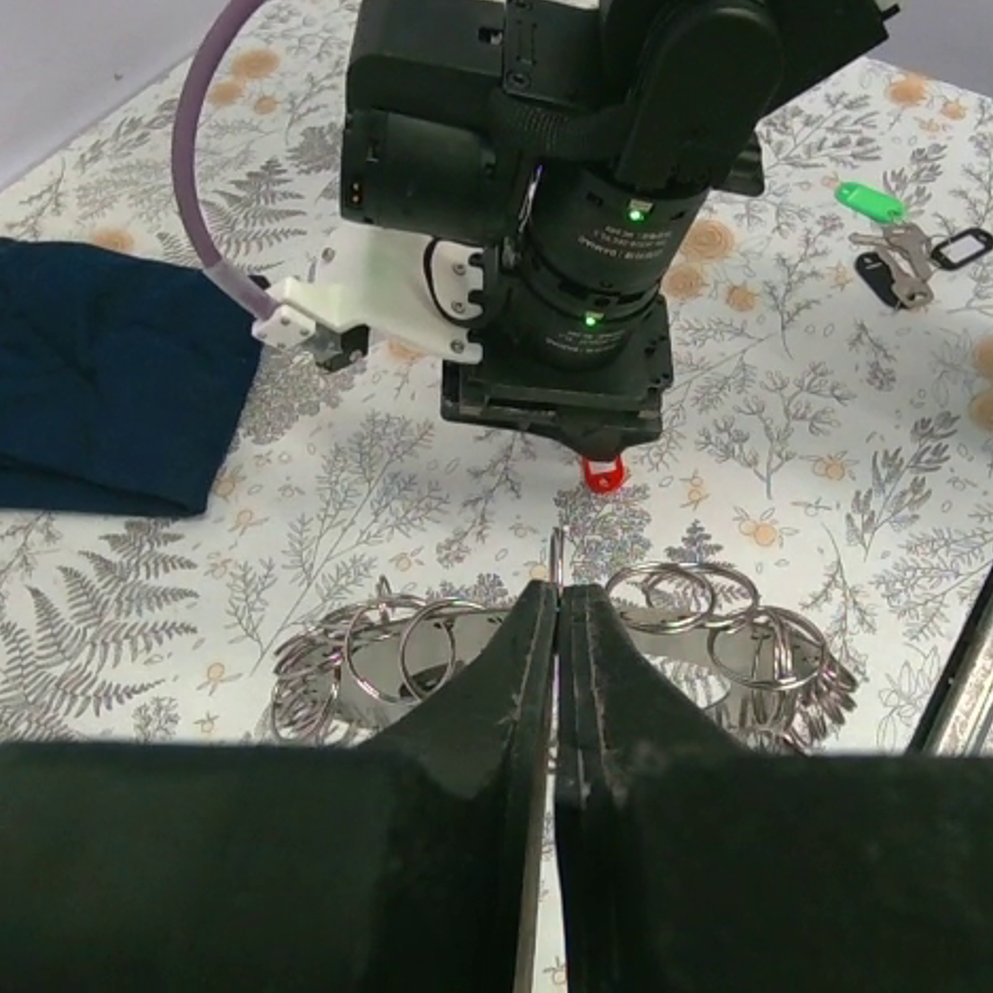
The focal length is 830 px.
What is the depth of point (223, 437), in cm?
46.6
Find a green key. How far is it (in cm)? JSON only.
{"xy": [862, 200], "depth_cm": 56.0}
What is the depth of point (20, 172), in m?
0.608
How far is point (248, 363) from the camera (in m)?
0.488
